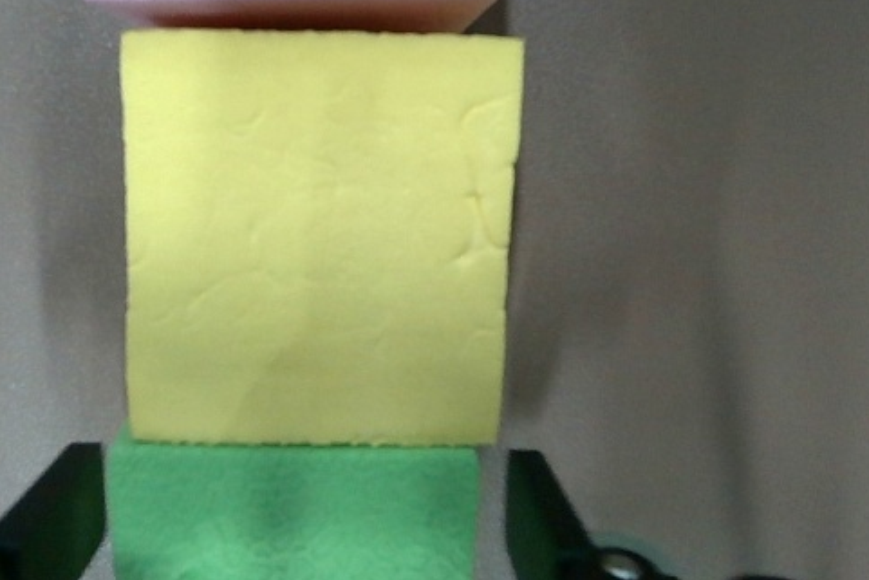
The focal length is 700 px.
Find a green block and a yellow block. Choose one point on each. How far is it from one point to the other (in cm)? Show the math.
Green block: pixel (291, 550), depth ≈ 11.1 cm
Yellow block: pixel (318, 244), depth ≈ 10.4 cm
Gap in the image plane ≈ 4.9 cm
Depth gap = 11.1 - 10.4 = 0.7 cm
Total distance = √(gap in the image plane² + depth gap²) = √(4.9² + 0.7²) = 4.9 cm
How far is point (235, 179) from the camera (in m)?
0.103
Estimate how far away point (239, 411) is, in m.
0.107
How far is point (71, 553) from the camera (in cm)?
13.3
